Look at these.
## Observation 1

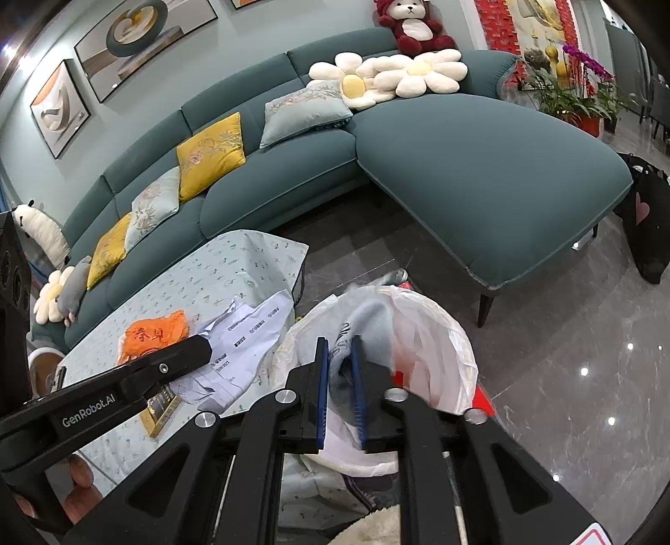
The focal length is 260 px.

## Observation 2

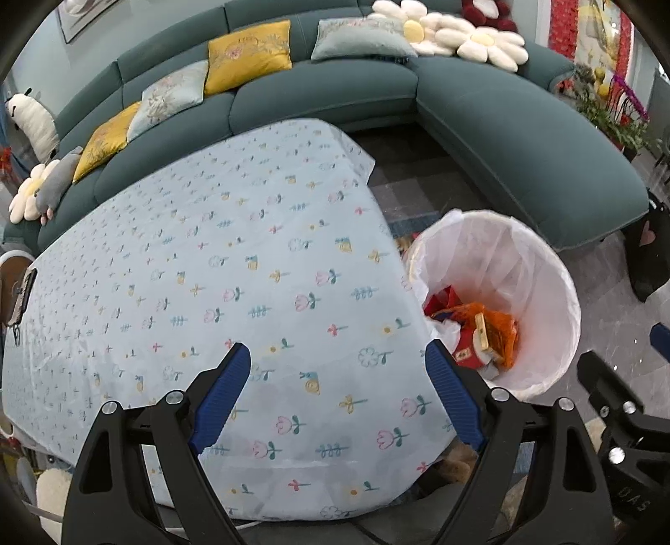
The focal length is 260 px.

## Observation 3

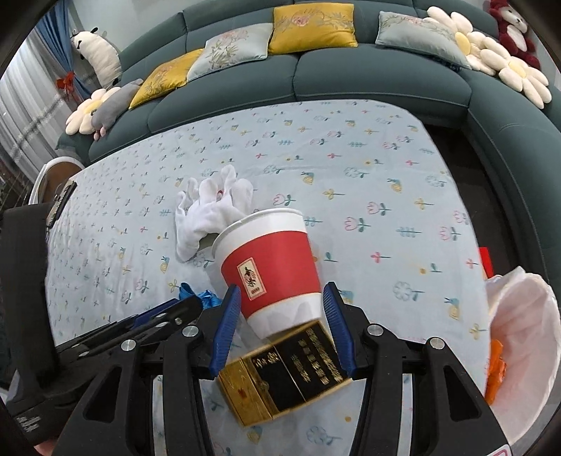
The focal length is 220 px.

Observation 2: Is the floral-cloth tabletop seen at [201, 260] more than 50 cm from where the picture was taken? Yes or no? No
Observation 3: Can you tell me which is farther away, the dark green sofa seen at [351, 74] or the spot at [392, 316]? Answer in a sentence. Depth comparison of the dark green sofa seen at [351, 74] and the spot at [392, 316]: the farther is the dark green sofa seen at [351, 74].
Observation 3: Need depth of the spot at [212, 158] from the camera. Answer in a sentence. The distance between the lens and the spot at [212, 158] is 30 cm.
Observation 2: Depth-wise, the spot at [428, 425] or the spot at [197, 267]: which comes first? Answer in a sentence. In the depth comparison of the spot at [428, 425] and the spot at [197, 267], the closer one is the spot at [428, 425].
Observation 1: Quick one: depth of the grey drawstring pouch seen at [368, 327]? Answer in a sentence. From where the picture was taken, the grey drawstring pouch seen at [368, 327] is about 13 cm away.
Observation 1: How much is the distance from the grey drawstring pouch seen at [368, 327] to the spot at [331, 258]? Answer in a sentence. Going straight from the grey drawstring pouch seen at [368, 327] to the spot at [331, 258] covers 93 cm.
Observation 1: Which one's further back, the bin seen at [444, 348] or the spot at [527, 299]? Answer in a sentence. Depth comparison of the bin seen at [444, 348] and the spot at [527, 299]: the farther is the spot at [527, 299].
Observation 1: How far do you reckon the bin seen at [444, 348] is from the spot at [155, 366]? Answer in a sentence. Measured in 3D, the distance from the bin seen at [444, 348] to the spot at [155, 366] is 32 cm.
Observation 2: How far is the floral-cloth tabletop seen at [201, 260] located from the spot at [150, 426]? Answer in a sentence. As the crow flies, the floral-cloth tabletop seen at [201, 260] to the spot at [150, 426] is 25 cm.
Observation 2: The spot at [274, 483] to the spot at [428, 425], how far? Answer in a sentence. The Euclidean distance from the spot at [274, 483] to the spot at [428, 425] measures 13 cm.
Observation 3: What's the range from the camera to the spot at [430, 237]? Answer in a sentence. Relative to the camera, the spot at [430, 237] sits at a depth of 17 cm.
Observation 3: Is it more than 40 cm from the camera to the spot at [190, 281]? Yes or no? No
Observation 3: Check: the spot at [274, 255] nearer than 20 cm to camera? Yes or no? Yes
